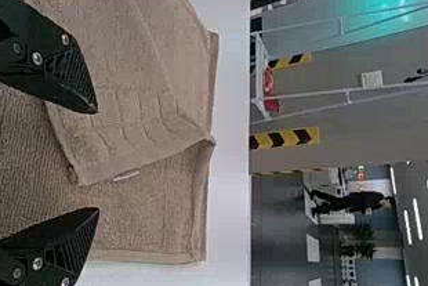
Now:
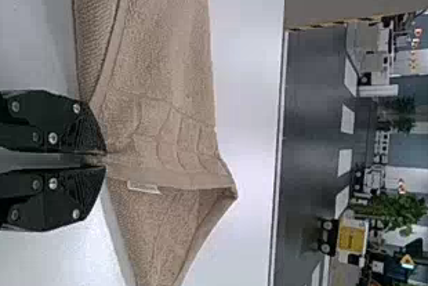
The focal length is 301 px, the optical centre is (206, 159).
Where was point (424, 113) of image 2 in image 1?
[381, 239]
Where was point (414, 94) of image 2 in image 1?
[370, 221]
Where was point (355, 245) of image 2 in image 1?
out of view
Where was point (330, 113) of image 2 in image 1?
[295, 244]
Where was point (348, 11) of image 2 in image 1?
[302, 163]
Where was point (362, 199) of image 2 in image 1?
out of view
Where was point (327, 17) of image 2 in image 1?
[285, 166]
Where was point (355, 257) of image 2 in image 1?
out of view
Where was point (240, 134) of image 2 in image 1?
out of view
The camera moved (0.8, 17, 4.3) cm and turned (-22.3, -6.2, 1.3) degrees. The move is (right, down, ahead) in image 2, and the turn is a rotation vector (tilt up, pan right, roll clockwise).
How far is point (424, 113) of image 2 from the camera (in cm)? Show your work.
Match in image 1: (381, 239)
Lens distortion: small
Corrected for the turn = (381, 239) rotated by (22.3, 6.2, -1.3) degrees = (423, 117)
Disparity in y = 117 - 113 = 4 px, too small to triangulate
Depth by eye ≈ 1212.4 cm
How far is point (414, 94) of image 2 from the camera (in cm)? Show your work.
Match in image 1: (370, 221)
Lens distortion: small
Corrected for the turn = (370, 221) rotated by (22.3, 6.2, -1.3) degrees = (415, 98)
Disparity in y = 98 - 94 = 4 px, too small to triangulate
Depth by eye ≈ 1214.4 cm
